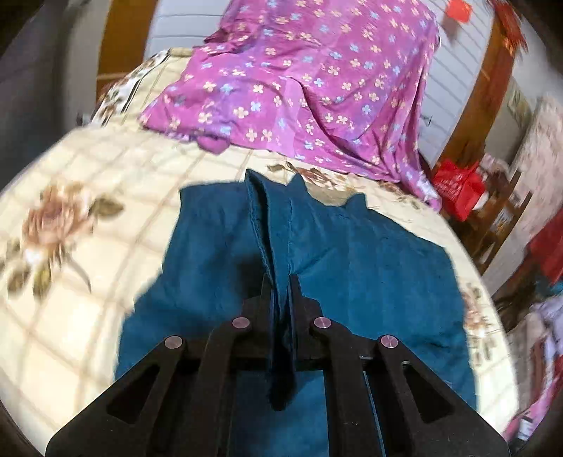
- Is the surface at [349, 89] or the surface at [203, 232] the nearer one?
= surface at [203, 232]
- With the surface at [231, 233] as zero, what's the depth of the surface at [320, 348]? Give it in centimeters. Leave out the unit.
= -20.1
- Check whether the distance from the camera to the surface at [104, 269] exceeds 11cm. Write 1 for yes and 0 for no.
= 1
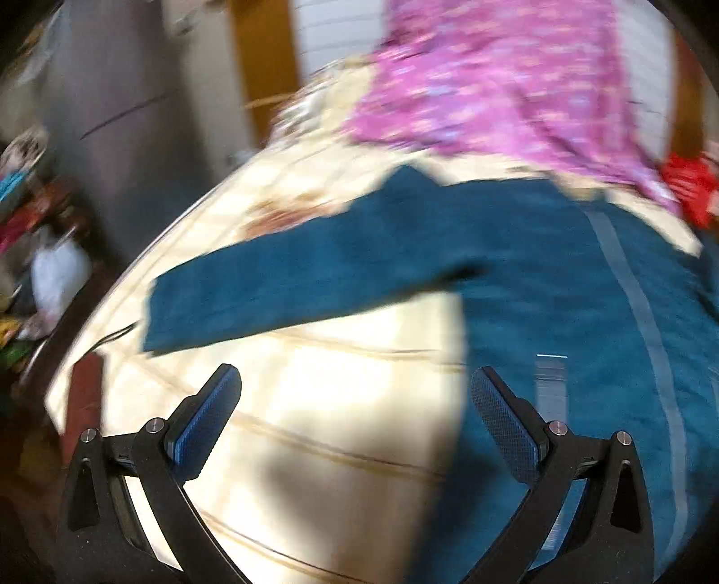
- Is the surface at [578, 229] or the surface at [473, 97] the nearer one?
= surface at [578, 229]
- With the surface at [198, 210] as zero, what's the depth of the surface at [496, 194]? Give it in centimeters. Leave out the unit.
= -9.9
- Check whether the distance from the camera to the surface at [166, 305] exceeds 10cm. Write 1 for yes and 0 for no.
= 1
